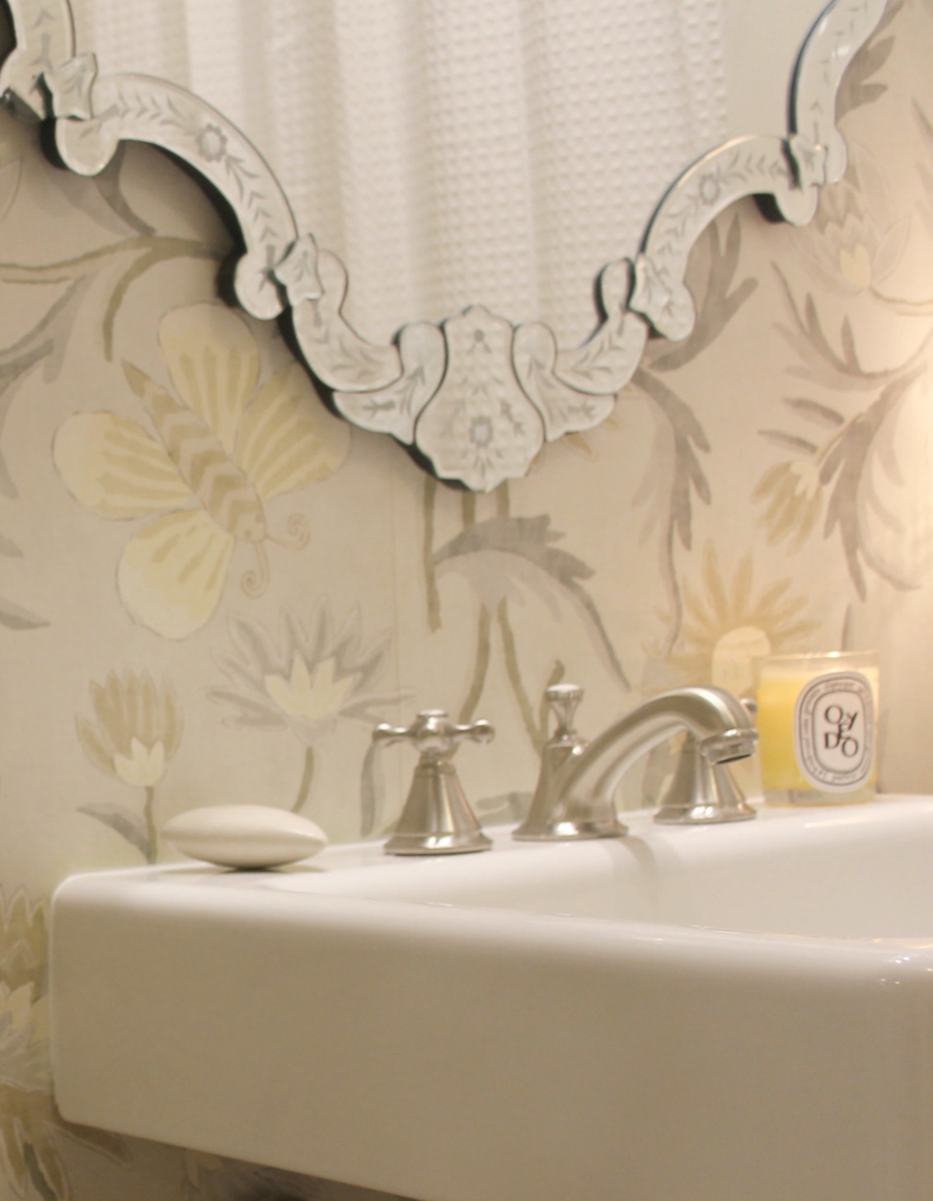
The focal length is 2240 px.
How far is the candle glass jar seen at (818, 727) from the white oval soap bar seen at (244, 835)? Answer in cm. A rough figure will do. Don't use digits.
forty-five centimetres
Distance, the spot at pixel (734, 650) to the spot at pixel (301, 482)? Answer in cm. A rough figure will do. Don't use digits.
thirty-seven centimetres
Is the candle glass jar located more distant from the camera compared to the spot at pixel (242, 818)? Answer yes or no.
yes
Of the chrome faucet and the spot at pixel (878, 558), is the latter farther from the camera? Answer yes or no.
yes
